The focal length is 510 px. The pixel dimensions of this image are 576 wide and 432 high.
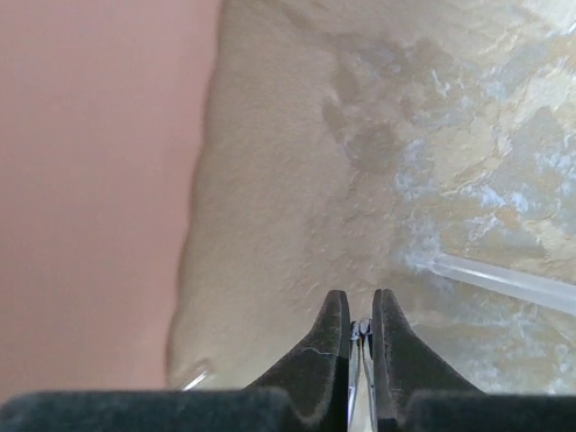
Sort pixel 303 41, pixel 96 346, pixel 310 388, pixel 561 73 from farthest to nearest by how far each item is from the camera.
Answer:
pixel 96 346
pixel 303 41
pixel 561 73
pixel 310 388

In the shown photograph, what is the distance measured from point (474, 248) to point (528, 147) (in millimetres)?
40

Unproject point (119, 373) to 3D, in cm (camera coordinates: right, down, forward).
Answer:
(-6.6, 6.2, 20.8)

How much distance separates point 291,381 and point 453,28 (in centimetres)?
14.0

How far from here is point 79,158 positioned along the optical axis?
0.205 metres

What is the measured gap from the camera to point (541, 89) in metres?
0.164

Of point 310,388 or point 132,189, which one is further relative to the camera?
point 132,189

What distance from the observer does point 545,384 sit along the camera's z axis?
6.57 inches

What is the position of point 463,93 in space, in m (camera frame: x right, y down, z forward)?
(0.061, -0.043, 0.171)

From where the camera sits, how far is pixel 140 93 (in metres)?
0.198

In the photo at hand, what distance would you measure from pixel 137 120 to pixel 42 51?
0.148ft

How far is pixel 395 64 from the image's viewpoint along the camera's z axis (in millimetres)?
177

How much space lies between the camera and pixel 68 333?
212 mm

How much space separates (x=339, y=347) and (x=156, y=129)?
0.128m

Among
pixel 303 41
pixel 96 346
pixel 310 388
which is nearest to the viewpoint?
pixel 310 388

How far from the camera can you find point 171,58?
7.63 inches

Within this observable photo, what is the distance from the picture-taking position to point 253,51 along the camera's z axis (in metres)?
0.189

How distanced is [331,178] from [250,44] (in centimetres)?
5.6

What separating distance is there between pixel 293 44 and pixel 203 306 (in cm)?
10.2

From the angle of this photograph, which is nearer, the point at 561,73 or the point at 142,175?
the point at 561,73

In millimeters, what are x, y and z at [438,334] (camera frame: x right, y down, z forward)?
(54, 43, 176)

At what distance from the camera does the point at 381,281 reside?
0.181 m

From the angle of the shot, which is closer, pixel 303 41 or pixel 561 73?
pixel 561 73
